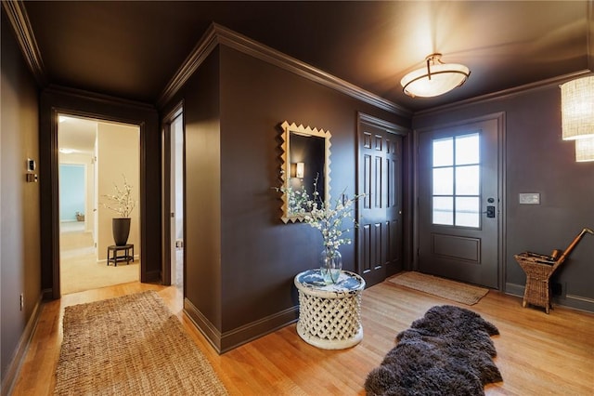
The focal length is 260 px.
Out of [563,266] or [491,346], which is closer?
[491,346]

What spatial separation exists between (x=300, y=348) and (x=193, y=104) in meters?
2.38

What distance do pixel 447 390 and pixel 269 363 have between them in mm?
1151

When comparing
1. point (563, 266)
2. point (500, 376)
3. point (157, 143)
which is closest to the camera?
point (500, 376)

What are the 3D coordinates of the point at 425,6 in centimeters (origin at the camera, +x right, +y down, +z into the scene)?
(87, -129, 176)

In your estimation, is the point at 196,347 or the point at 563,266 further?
the point at 563,266

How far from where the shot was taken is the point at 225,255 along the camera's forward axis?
208 cm

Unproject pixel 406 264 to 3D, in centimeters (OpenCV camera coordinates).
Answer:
(173, 104, 411)

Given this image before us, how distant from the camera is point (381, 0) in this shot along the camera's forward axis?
1.71 meters

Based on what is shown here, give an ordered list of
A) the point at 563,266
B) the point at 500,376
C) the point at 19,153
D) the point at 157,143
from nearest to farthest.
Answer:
the point at 500,376
the point at 19,153
the point at 563,266
the point at 157,143

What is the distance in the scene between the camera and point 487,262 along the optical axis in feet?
11.1

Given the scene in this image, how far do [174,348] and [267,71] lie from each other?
244cm

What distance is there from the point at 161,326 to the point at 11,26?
8.37 feet

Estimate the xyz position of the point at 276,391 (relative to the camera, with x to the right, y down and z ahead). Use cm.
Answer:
(-13, 120, 162)

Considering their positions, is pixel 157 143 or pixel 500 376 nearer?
pixel 500 376

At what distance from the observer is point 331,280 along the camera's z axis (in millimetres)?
2297

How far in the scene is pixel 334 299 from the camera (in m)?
2.08

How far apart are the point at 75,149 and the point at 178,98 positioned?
23.5 ft

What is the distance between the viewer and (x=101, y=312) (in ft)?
8.78

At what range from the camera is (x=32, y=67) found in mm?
2418

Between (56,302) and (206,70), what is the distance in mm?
3086

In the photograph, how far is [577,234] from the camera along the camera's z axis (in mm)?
2779

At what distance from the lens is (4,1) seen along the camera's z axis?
5.26 feet
